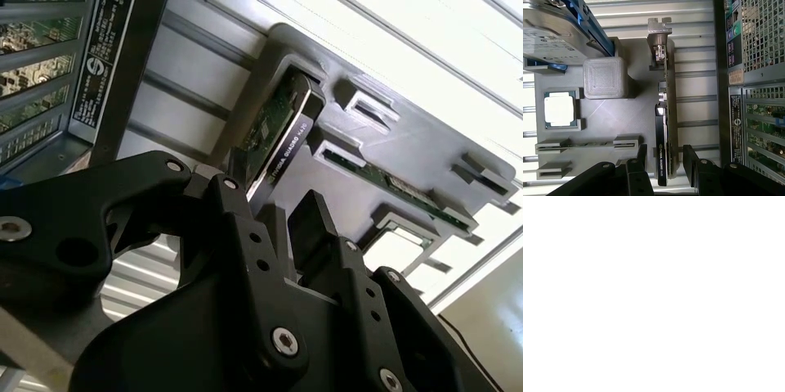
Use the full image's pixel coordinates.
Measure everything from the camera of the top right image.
Which object, the gpu at (666, 122) or the processor chip at (560, 112), has more distance to the camera? processor chip
I'd like to know the width of the grey block at (605, 78). (Unit: millimeters) 30
